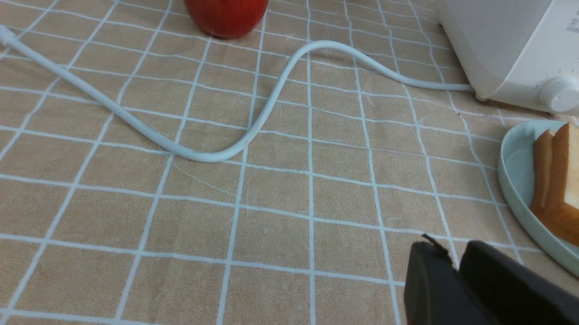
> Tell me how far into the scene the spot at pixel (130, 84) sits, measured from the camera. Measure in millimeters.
294
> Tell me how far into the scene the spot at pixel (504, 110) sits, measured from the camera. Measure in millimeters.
414
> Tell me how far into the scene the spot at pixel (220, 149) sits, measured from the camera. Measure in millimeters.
273
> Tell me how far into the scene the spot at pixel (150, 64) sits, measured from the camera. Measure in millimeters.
317
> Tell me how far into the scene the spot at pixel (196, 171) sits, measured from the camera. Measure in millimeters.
254
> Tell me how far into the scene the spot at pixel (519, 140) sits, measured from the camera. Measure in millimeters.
350
